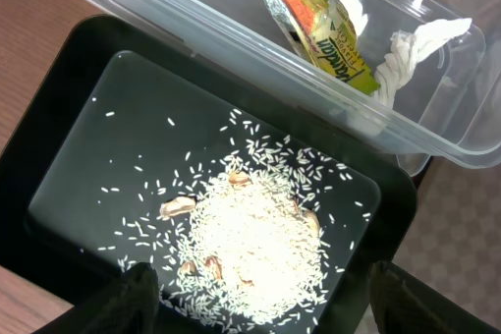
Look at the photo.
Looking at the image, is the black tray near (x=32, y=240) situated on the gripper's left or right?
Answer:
Left.
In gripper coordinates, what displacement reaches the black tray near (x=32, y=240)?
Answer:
Left by 181 mm; down by 92 mm; forward by 129 mm.
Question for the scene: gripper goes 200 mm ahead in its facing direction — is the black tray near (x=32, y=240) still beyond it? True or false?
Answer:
False.
